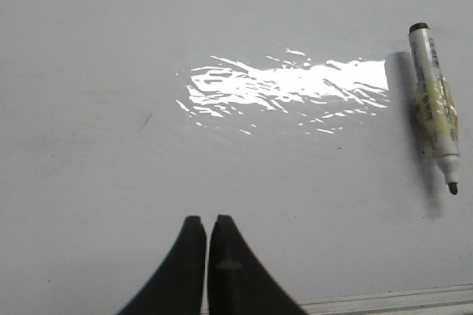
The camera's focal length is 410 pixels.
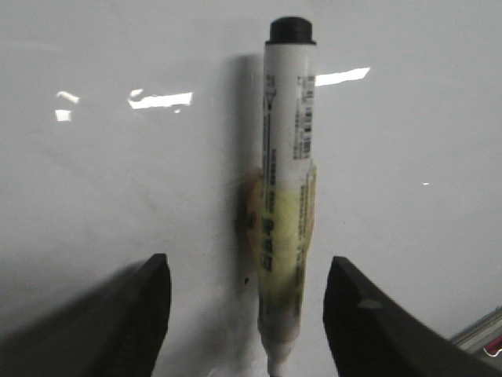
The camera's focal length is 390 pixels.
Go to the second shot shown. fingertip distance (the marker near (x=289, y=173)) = 3.5 centimetres
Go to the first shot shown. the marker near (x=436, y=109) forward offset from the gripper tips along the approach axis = 16.9 centimetres
